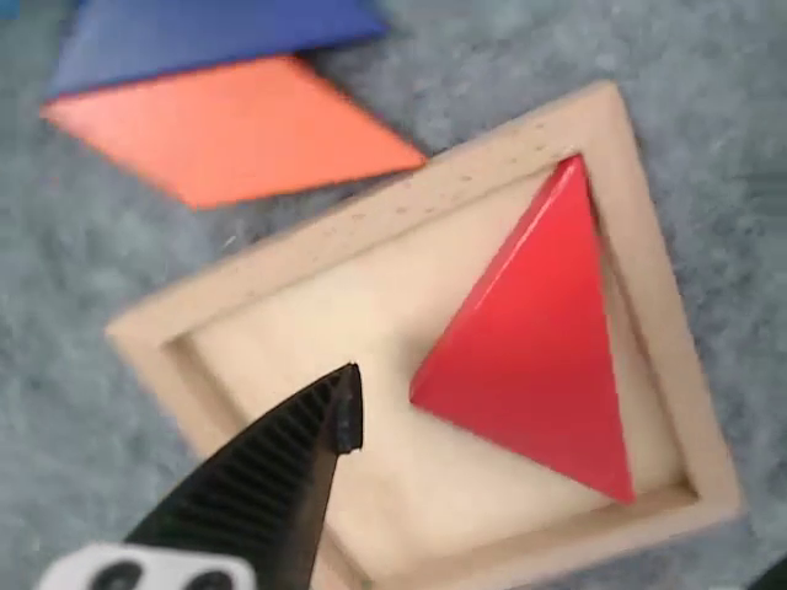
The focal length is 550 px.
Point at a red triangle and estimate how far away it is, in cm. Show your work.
Pixel: (535, 344)
Edge pixels: (430, 352), (608, 328)
Size in the image = √((608 - 430)² + (352 - 328)²) = 180 px
Real size ≈ 4.3 cm
Distance = focal length × real size / size in the image = 550 × 4.3 / 180 = 13.1 cm
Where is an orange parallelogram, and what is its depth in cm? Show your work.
Pixel: (234, 129)
Edge pixels: (221, 67), (246, 198)
Size in the image = √((246 - 221)² + (198 - 67)²) = 133 px
Real size ≈ 2.6 cm
Distance = focal length × real size / size in the image = 550 × 2.6 / 133 = 10.8 cm
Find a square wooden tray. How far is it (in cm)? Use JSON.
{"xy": [369, 221], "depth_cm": 12.0}
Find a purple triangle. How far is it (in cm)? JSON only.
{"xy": [209, 31], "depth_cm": 10.6}
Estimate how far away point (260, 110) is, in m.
0.111
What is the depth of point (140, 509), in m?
0.166
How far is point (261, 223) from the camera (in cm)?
13.1
